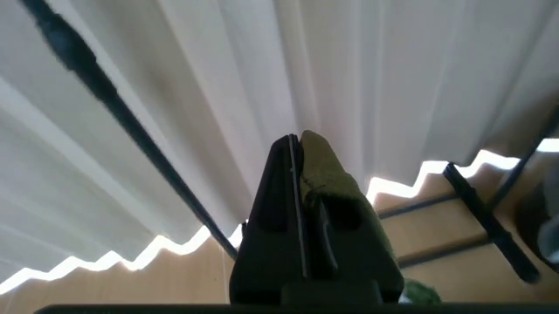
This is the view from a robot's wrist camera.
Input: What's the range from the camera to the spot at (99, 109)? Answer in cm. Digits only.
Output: 58.7
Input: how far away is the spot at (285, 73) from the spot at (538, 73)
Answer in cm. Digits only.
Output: 68.5
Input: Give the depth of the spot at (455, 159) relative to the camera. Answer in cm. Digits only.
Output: 95.5
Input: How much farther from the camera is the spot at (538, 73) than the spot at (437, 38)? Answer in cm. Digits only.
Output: 13.1
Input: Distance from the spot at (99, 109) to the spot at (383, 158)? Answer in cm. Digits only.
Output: 77.2
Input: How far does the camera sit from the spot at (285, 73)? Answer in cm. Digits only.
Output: 51.1
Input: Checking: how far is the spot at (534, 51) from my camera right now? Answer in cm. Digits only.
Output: 66.5
